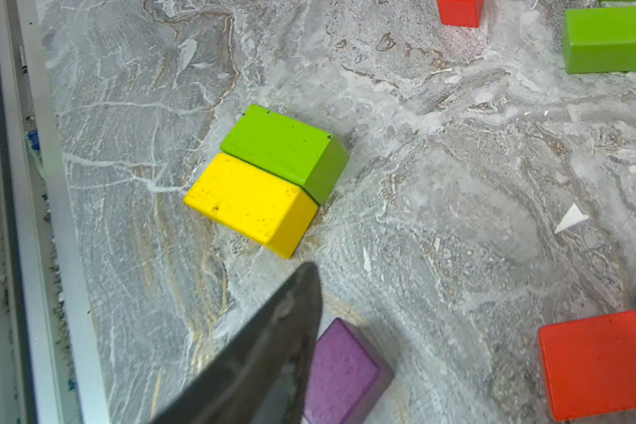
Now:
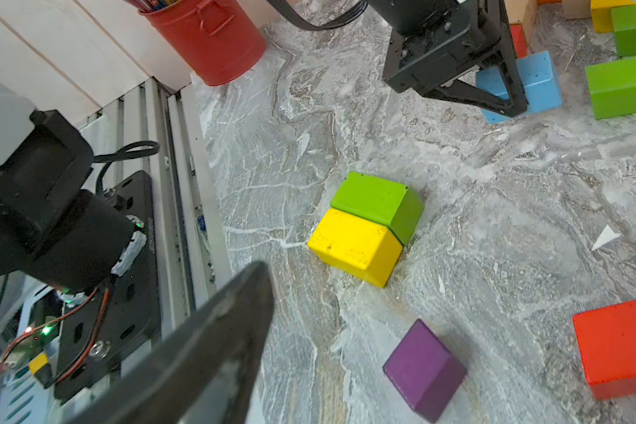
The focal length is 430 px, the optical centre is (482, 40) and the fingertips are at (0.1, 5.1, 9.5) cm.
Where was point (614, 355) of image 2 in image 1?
[589, 384]
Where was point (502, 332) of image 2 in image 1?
[441, 326]
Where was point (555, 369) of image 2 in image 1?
[504, 377]
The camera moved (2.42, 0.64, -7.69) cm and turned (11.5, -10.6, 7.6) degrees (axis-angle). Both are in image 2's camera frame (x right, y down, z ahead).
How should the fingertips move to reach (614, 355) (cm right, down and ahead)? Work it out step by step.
Match in image 1: (589, 384)
Lens distortion: small
Corrected for the turn = (589, 384) rotated by (-11.5, 10.6, -7.6) degrees = (783, 568)
Disparity in y = 568 - 355 = 213 px
Pixels from centre = 568 - 40 = 528 px
Depth = (focal length * move down - pixels from centre * move ahead) / disparity = (430 * 0.64 - 528 * (-7.69)) / 213 = (275.2 - (-4060.32)) / 213 = 4335.52 / 213 = 20.4 cm
Right of the camera: about 6.3 cm
Down from the camera: about 14.0 cm
Offset = (right, down, depth) - fingertips = (6.3, 14.0, 20.4) - (0.1, 5.1, 9.5) = (6.2, 8.9, 10.9) cm
Is that point where the fingertips would close? no
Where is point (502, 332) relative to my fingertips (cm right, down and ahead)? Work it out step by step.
Match in image 1: (441, 326)
Lens distortion: small
Corrected for the turn = (441, 326) rotated by (-11.5, 10.6, -7.6) degrees = (573, 473)
Disparity in y = 473 - 332 = 141 px
Pixels from centre = 473 - 40 = 433 px
Depth = (focal length * move down - pixels from centre * move ahead) / disparity = (430 * 0.64 - 433 * (-7.69)) / 141 = (275.2 - (-3329.77)) / 141 = 3604.97 / 141 = 25.6 cm
Right of the camera: about 1.2 cm
Down from the camera: about 16.2 cm
Offset = (right, down, depth) - fingertips = (1.2, 16.2, 25.6) - (0.1, 5.1, 9.5) = (1.1, 11.1, 16.1) cm
Is that point where the fingertips would close? no
